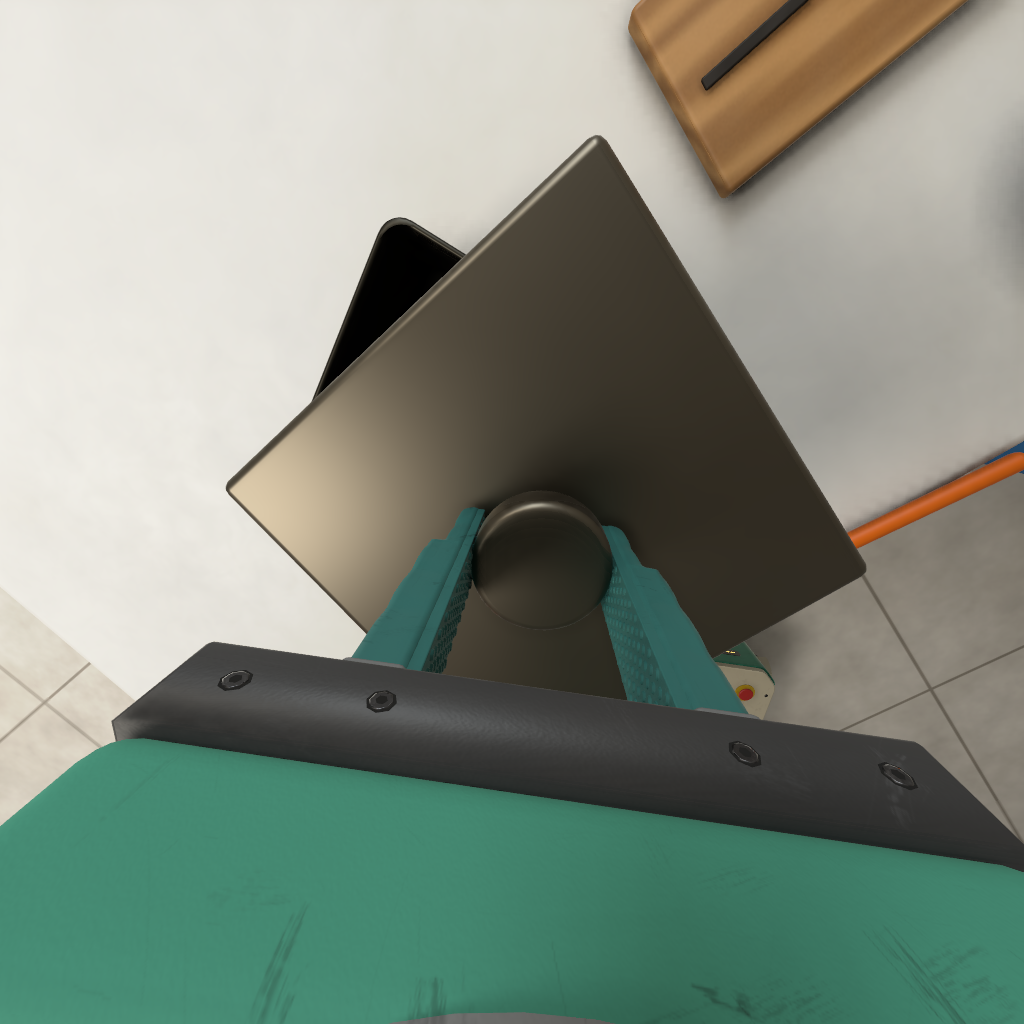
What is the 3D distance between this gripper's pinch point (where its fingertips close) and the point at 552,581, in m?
0.04

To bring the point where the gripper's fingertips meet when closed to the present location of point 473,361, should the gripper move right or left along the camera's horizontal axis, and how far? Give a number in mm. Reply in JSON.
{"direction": "left", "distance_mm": 30}

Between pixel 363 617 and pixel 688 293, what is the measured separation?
217mm

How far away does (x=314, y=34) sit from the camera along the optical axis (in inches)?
11.86

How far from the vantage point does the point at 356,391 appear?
7.51 inches

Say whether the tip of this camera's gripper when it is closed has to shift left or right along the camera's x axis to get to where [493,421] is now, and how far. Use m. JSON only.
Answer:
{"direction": "left", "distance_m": 0.022}

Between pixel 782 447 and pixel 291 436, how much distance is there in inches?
8.82

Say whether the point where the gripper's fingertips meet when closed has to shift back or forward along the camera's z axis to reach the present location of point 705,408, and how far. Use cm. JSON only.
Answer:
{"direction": "back", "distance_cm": 2.3}

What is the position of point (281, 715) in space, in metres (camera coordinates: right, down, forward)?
(-0.034, 0.030, 0.063)

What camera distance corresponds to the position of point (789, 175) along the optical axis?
1.016 ft

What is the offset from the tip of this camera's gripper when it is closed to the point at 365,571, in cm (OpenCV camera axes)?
(-8.9, 1.7, 1.1)

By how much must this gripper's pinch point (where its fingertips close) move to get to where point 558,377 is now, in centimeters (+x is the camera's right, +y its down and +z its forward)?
(0.7, -7.2, -2.4)

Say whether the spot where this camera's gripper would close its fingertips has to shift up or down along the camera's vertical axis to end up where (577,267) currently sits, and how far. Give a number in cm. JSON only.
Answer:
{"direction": "up", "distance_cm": 11.2}

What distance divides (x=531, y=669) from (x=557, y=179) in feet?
0.74

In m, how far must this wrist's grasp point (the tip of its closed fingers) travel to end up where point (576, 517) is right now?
0.05

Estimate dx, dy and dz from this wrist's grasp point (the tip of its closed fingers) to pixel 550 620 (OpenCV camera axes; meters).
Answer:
(0.002, 0.030, -0.038)

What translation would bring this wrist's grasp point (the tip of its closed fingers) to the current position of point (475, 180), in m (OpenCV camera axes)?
(-0.041, -0.266, 0.115)

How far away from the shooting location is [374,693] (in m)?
0.07

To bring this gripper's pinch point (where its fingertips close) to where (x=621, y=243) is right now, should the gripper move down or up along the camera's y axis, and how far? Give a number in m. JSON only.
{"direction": "up", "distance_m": 0.120}

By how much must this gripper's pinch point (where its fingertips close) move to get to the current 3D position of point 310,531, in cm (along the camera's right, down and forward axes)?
(-11.5, -0.4, 0.6)
